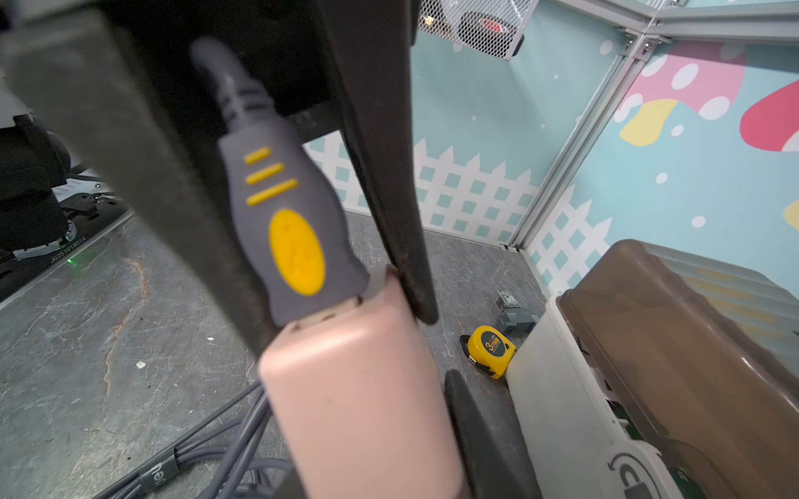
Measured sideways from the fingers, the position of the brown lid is 19.5 cm right.
